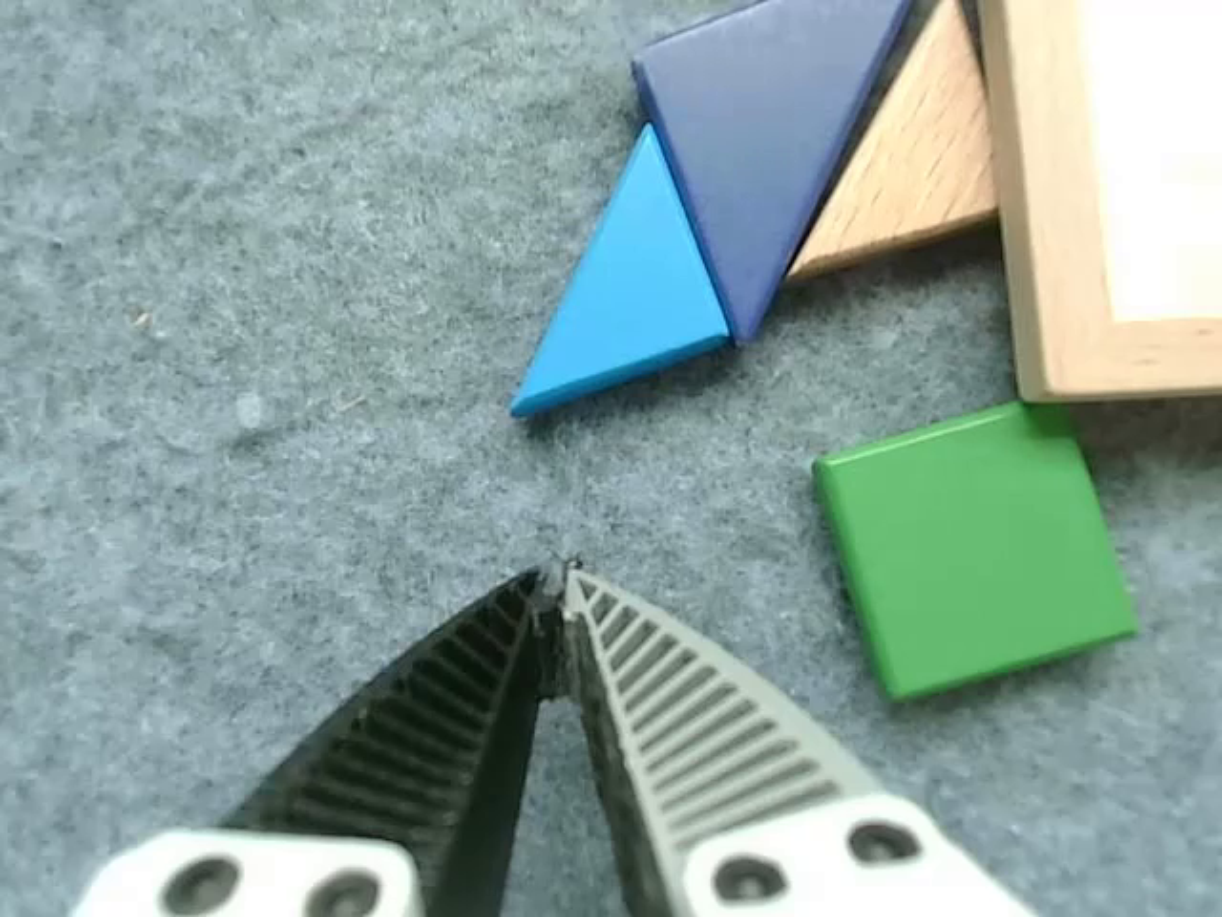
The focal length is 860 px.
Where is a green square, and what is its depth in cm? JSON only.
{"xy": [974, 545], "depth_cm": 11.8}
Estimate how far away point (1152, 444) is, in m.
0.13
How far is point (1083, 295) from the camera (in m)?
0.12
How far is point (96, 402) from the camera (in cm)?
14.3
